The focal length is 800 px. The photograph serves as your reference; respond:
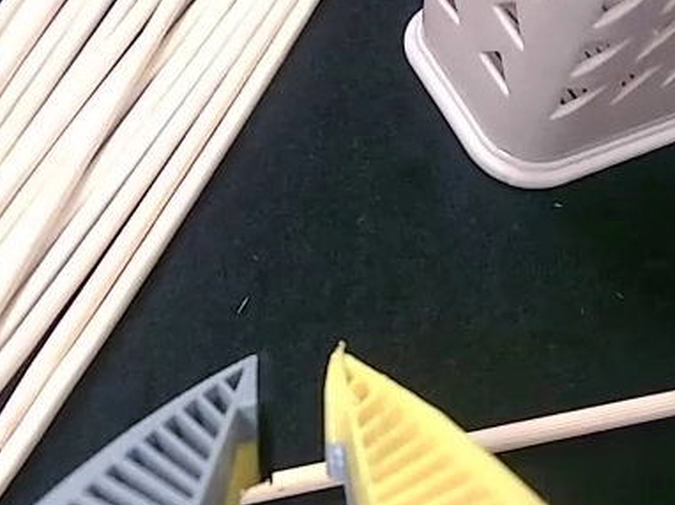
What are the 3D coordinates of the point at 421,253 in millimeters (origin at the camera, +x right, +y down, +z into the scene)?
(22, 0, 210)

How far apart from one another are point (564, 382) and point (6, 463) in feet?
0.425

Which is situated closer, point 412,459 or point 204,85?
point 412,459

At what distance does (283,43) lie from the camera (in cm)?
23.9

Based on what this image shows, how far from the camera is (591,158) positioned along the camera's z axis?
0.726 feet

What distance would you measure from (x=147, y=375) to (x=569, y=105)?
12.1 cm

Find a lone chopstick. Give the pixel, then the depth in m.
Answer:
[647,403], 0.191 m

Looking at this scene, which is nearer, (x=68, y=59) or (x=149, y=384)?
(x=149, y=384)

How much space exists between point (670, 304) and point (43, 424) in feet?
0.508

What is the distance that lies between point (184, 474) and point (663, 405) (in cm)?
13.1

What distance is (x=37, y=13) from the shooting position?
241 mm

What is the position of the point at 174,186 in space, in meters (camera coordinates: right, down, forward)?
(-0.044, -0.018, 0.213)

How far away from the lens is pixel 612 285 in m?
0.208

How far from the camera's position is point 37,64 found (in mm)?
231

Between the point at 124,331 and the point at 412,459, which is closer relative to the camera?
the point at 412,459

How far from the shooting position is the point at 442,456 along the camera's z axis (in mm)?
108

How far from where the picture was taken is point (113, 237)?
0.206 m

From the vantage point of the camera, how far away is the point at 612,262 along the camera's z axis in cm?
21.1
